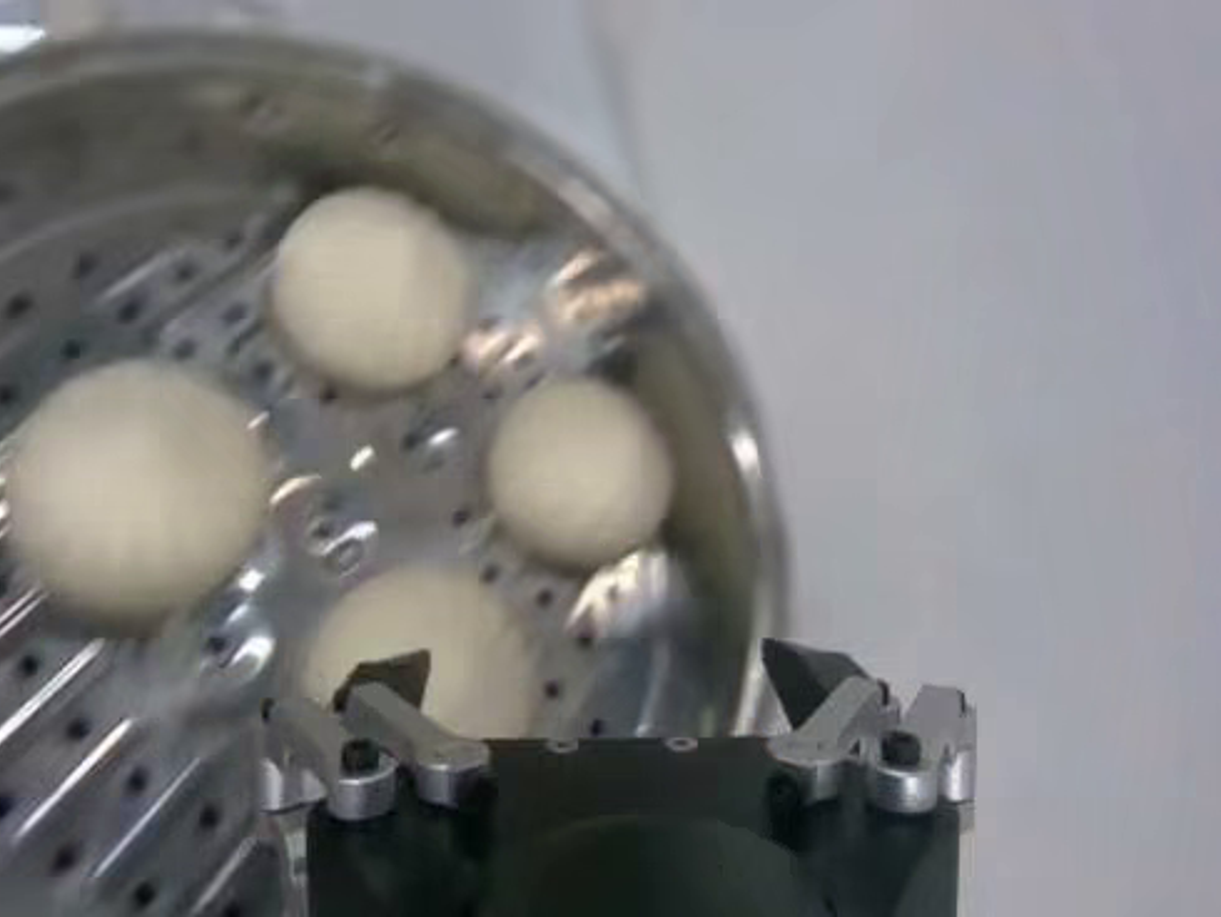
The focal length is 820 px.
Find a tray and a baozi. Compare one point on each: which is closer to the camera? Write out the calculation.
Tray: pixel (36, 711), depth: about 23.5 cm
Baozi: pixel (581, 469), depth: about 29.7 cm
Comparison: 23.5 < 29.7
Closer to the camera: tray
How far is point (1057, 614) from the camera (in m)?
0.387
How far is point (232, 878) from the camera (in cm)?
24.2
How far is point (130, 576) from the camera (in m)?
0.227
